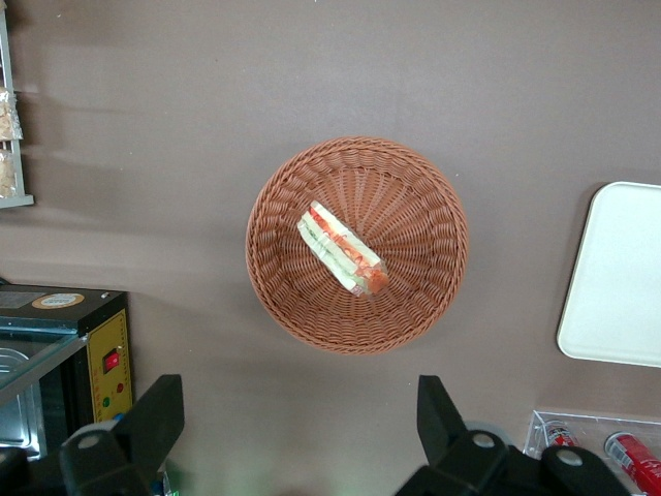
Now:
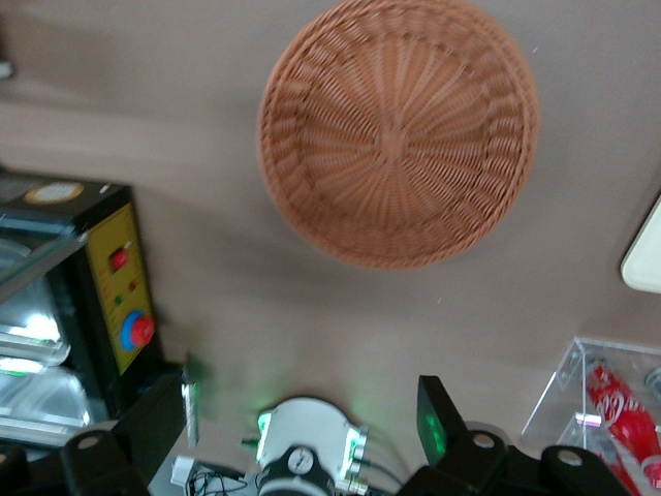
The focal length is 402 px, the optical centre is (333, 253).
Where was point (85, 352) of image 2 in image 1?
hidden
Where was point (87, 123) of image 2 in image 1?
[93, 240]
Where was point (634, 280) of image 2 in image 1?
[570, 351]
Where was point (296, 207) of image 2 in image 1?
[278, 303]
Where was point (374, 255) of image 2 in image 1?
[347, 343]
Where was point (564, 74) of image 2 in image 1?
[481, 191]
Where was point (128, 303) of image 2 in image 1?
[115, 405]
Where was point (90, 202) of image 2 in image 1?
[92, 306]
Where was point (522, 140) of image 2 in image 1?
[457, 239]
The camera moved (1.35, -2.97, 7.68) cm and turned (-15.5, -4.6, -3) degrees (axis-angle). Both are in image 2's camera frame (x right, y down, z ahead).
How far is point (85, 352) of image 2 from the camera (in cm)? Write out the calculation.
Same point in image 1: hidden, so can't triangulate
Depth ~ 51.9 cm
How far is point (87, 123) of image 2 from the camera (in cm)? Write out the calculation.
Same point in image 1: (93, 240)
Lens distortion: small
Without the rotation = (93, 240) rotated by (15.5, 4.6, 3) degrees = (128, 118)
Parallax in x = 128 - 87 = 41 px
Pixels from centre = 128 - 333 = -205 px
Depth = (focal length * move right - pixels from centre * move ahead) / parallax = (402 * 1.35 - (-205) * 7.68) / 41 = (542.7 - (-1574.4)) / 41 = 2117.1 / 41 = 51.6 cm
